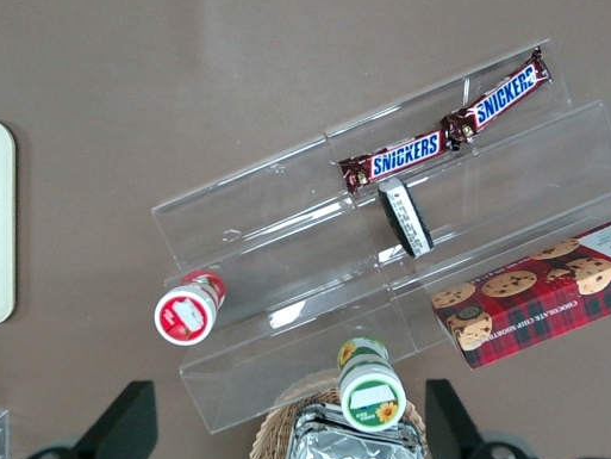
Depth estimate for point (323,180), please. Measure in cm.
The depth is 57.2 centimeters.
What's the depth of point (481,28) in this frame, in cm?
Its depth is about 54.5 centimeters.
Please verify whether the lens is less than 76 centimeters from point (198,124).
Yes
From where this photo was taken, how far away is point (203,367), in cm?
It's about 49.4 centimeters away.
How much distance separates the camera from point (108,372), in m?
About 0.619 meters from the camera.
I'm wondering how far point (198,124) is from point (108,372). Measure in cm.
33.4 centimeters
